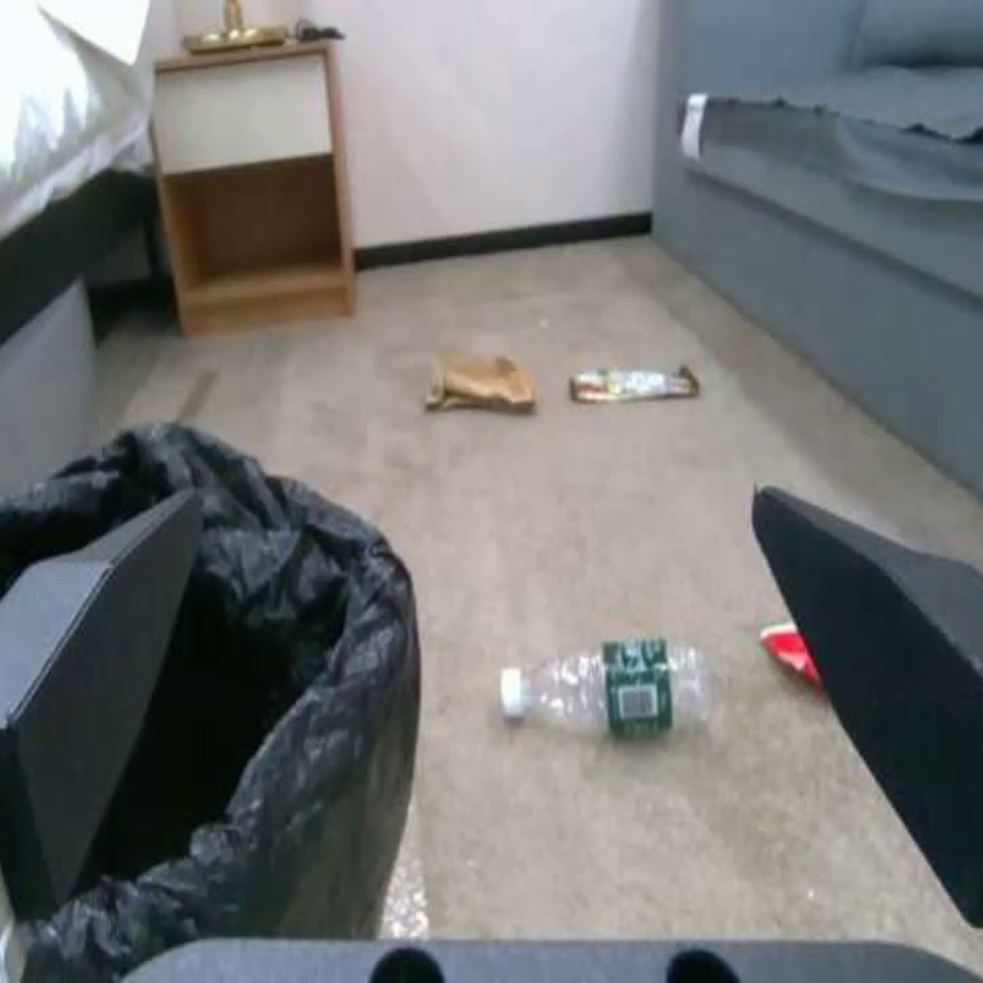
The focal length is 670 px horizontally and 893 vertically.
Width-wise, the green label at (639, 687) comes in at 0.052 m.
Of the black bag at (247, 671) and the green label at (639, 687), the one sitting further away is the green label.
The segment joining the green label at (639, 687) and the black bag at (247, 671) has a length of 0.349 m.
